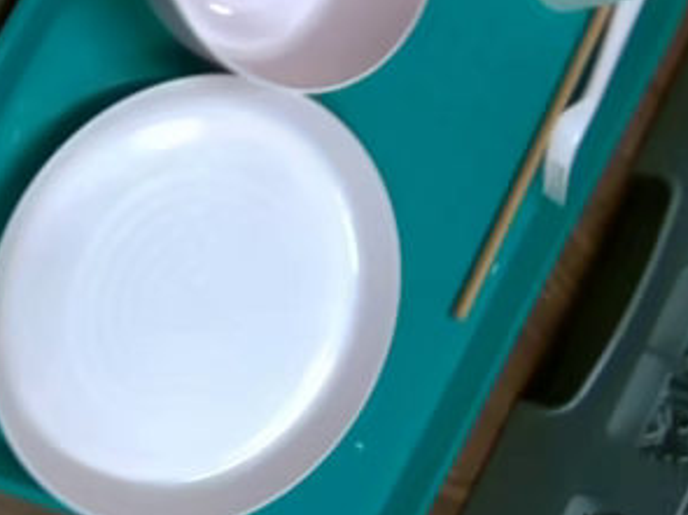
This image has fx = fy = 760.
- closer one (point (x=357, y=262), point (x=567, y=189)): point (x=357, y=262)
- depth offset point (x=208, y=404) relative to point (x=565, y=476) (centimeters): -10.9
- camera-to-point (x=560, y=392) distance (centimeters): 45.7
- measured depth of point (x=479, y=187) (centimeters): 40.8
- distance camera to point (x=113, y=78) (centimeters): 27.3
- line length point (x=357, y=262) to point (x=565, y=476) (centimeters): 18.1
